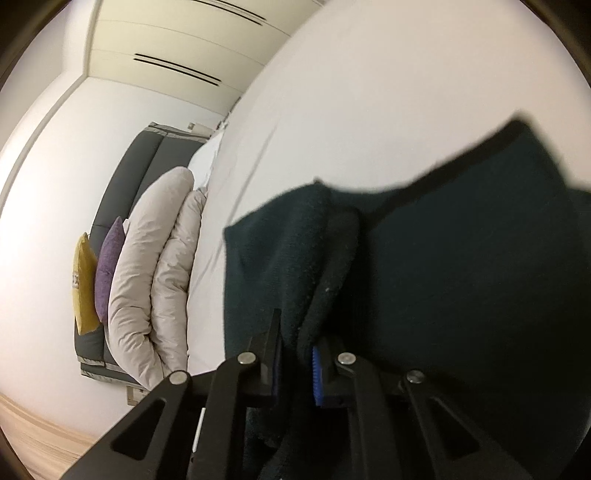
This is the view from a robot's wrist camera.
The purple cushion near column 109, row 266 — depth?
62.7 centimeters
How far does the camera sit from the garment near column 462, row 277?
9.4 centimeters
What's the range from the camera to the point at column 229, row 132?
96.5 centimeters
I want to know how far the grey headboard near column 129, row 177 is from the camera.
123.4 centimeters
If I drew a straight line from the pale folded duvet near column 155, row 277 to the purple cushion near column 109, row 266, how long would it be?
21.8 centimeters
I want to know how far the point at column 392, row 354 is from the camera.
11.3 centimeters
